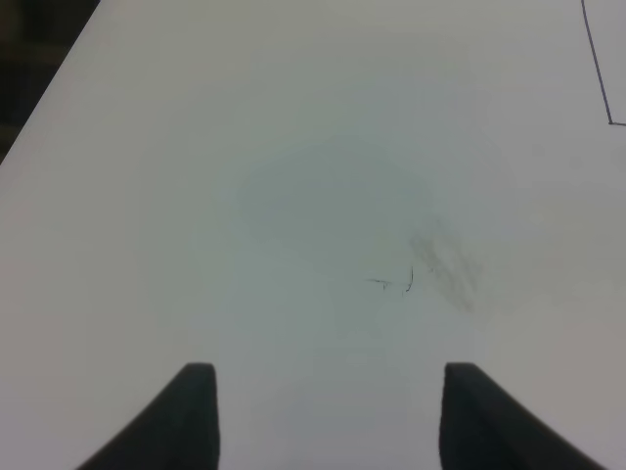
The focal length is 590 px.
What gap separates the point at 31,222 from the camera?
40.6 cm

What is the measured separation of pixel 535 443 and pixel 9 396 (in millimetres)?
334

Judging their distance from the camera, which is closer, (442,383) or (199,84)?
(442,383)

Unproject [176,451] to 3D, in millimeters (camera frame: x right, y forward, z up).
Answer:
(-21, 91, -32)

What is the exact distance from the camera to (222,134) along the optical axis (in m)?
0.456

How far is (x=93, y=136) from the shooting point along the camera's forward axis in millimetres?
449

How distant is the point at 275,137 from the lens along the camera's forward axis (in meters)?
0.456

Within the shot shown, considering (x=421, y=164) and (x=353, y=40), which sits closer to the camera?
(x=421, y=164)

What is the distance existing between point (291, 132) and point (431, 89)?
12.5cm

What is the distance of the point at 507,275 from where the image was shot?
40.0 cm

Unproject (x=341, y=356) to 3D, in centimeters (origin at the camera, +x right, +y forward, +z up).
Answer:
(1.4, 36.4, -7.2)

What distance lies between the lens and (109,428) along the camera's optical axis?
0.336 m

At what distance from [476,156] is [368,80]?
0.112 meters

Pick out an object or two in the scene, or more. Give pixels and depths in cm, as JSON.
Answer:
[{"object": "black rectangle", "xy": [598, 68], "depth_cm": 51.6}]

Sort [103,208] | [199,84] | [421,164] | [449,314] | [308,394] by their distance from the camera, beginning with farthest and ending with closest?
[199,84]
[421,164]
[103,208]
[449,314]
[308,394]

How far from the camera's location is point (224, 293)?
0.384 m

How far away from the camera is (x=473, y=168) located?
44.8cm

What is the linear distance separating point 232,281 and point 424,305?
12.6 cm
